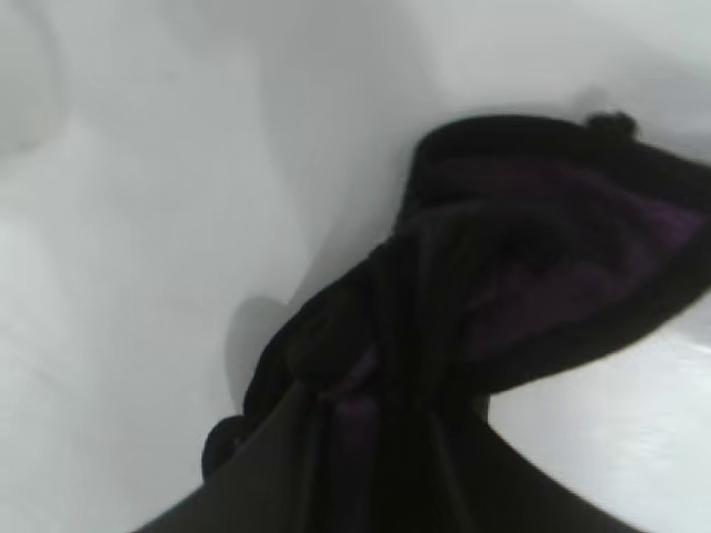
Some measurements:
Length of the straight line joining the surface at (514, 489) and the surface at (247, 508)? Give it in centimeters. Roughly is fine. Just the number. 3
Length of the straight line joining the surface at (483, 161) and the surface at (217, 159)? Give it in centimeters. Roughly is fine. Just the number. 6
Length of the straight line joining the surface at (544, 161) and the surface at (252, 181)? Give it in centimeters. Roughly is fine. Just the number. 7
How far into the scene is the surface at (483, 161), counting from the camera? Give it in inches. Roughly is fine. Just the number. 5
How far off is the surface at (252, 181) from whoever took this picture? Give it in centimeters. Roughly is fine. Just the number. 13
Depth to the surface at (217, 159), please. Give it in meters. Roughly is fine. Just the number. 0.13
